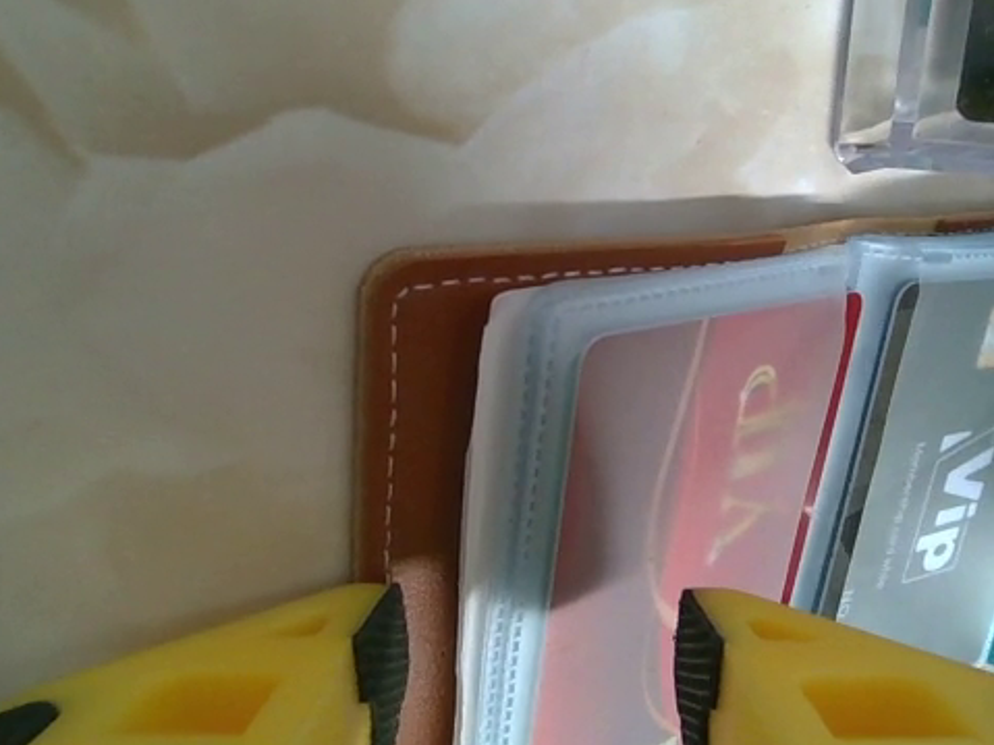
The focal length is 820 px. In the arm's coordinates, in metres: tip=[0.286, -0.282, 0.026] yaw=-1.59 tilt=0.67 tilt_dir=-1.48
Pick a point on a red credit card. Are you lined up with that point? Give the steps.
Red credit card: at (712, 445)
Spot straight below the gripper: (529, 616)
Gap right in the image ≈ 0.028 m
Gap up in the image ≈ 0.014 m
Image right, in the arm's axes = (cos(yaw), sin(yaw)) = (cos(-1.59), sin(-1.59)) = (-0.019, -1.000)
Image up, in the arm's axes = (-sin(yaw), cos(yaw)) = (1.000, -0.019)
Move = gap right × image right + gap up × image up = 0.028 × (-0.019, -1.000) + 0.014 × (1.000, -0.019) = (0.013, -0.028) m
New position = tip + move = (0.286, -0.282) + (0.013, -0.028) = (0.299, -0.310) m
Length of the move = √(0.013² + (-0.028)²) = 0.031 m
Lined up (within 0.02 m)? 0.031 ≥ 0.02, so no
